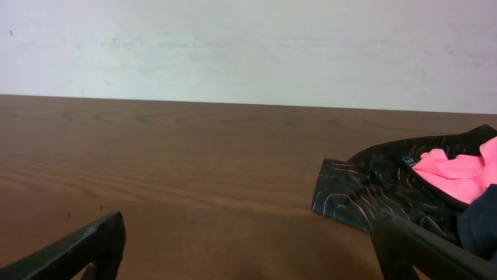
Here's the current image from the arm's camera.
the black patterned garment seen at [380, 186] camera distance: 0.343 meters
